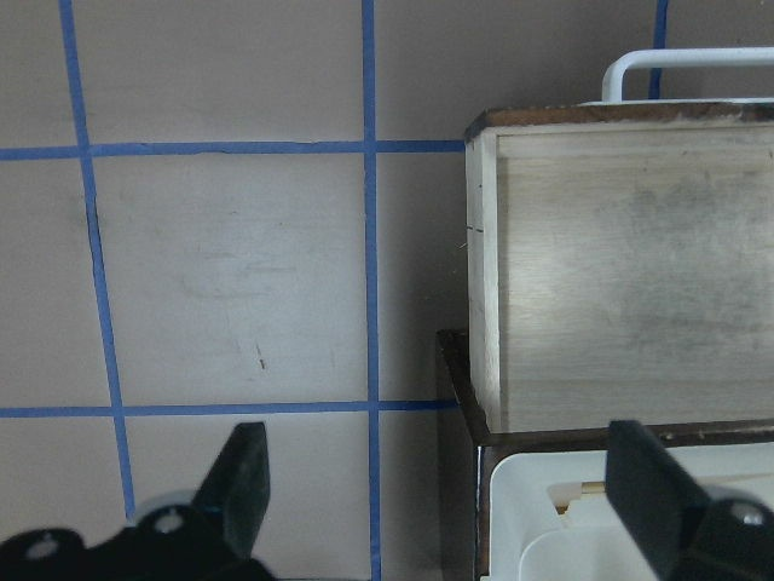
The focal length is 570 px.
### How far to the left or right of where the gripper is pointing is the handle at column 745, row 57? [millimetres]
right 211

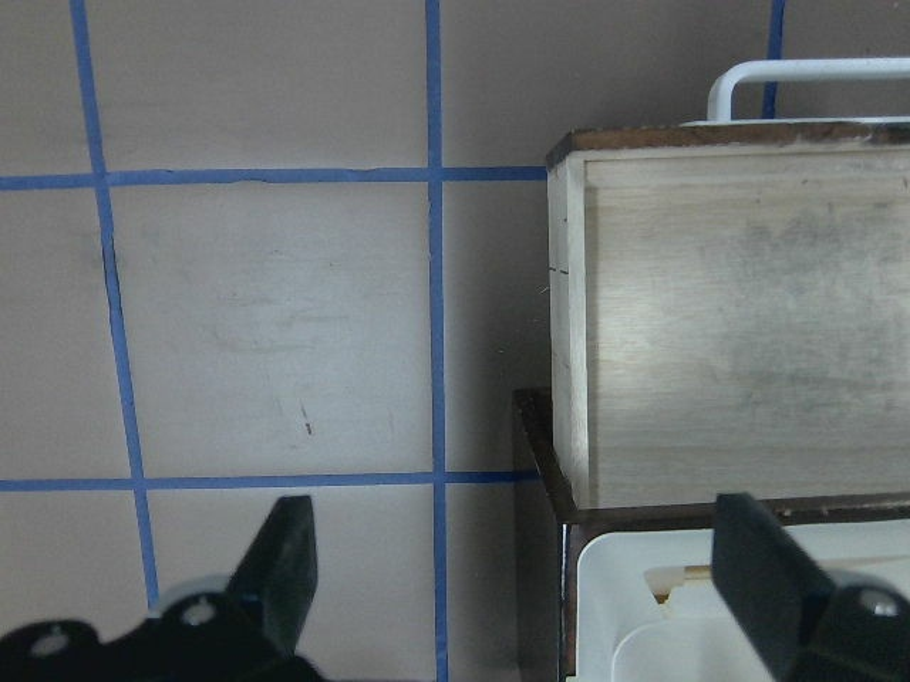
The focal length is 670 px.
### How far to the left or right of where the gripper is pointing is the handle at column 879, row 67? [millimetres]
right 221

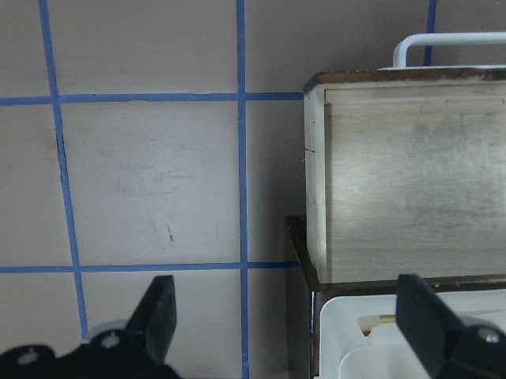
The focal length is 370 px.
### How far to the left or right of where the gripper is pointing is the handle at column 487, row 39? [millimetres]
right 202

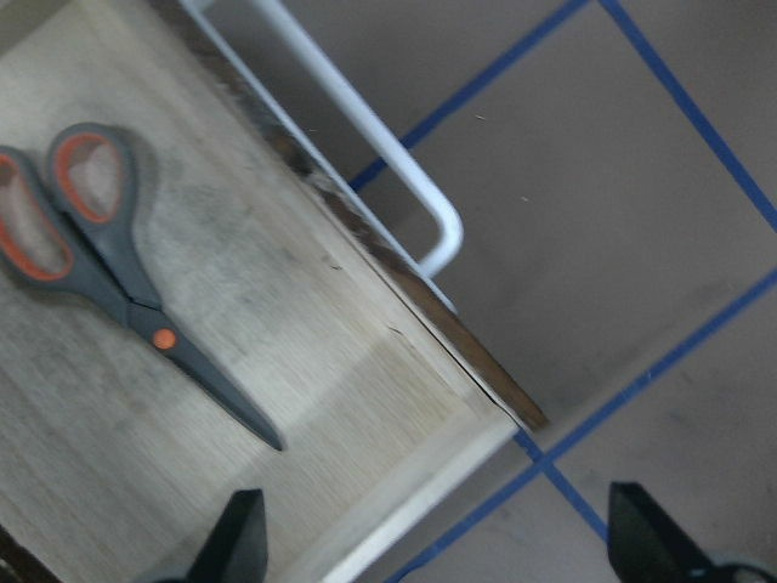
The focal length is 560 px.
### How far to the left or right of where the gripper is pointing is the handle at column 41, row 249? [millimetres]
left 179

